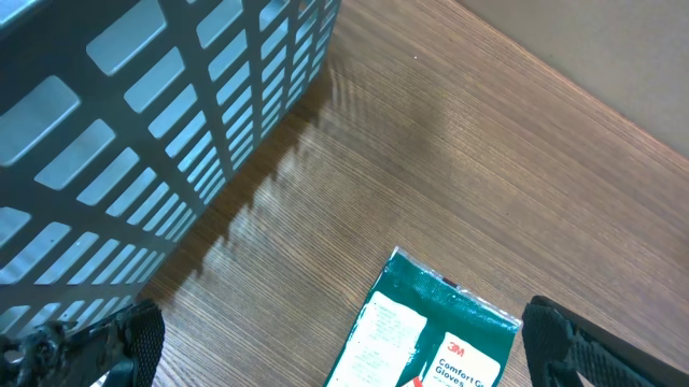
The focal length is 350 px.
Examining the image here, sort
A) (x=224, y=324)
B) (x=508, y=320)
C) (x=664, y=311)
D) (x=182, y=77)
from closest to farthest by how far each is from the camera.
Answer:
(x=182, y=77) < (x=224, y=324) < (x=508, y=320) < (x=664, y=311)

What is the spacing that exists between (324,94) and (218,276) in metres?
0.217

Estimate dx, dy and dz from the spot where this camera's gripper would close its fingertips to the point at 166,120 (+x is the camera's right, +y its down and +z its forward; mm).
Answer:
(-78, -66, 57)

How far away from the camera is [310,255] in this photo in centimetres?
32.6

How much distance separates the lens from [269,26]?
186mm

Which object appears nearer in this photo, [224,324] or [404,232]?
[224,324]

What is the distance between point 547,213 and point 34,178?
411 millimetres

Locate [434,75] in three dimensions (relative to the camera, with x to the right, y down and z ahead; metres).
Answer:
(0.104, -0.140, 0.411)

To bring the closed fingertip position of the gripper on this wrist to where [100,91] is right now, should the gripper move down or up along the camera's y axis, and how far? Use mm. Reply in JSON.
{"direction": "up", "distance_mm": 66}

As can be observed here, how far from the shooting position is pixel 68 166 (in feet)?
0.378

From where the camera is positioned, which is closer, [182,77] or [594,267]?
[182,77]

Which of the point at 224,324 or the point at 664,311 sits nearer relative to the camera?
the point at 224,324

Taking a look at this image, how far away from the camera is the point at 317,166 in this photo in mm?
355

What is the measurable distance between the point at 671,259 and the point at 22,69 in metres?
0.531

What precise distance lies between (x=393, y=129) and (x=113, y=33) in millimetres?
304

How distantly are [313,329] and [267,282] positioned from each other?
5.8cm

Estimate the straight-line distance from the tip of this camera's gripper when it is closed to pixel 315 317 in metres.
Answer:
0.229

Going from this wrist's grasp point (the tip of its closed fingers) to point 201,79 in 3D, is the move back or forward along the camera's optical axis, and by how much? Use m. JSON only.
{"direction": "forward", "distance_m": 0.062}

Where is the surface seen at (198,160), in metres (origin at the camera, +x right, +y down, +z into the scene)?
(-0.088, -0.020, 0.209)

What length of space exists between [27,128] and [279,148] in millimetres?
263

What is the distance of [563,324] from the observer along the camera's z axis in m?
0.078

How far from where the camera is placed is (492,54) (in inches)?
17.08

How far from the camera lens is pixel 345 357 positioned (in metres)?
0.291

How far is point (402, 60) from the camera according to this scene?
1.349 ft

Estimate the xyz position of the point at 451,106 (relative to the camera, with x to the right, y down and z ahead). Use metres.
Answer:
(0.121, -0.100, 0.400)

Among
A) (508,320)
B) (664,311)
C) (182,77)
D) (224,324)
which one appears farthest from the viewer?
(664,311)

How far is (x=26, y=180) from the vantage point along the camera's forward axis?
0.340ft
